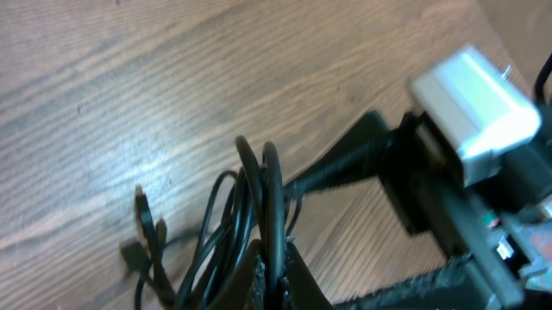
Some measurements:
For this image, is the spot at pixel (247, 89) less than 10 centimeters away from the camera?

No.

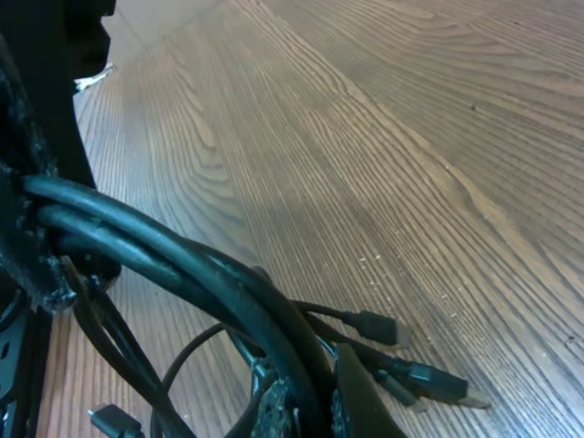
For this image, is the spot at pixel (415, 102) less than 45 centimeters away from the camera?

Yes.

